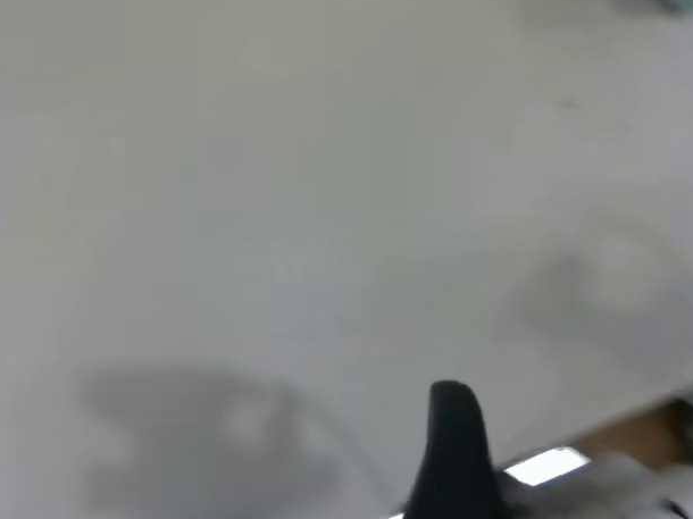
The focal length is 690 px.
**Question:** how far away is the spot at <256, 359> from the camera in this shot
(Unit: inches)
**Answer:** 19 inches

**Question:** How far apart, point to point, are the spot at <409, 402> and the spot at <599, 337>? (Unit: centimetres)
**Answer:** 16 centimetres

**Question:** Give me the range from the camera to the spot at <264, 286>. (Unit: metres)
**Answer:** 0.50 metres

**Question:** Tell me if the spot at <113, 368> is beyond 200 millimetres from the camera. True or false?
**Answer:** True

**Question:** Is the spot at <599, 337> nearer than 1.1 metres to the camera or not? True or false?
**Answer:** True

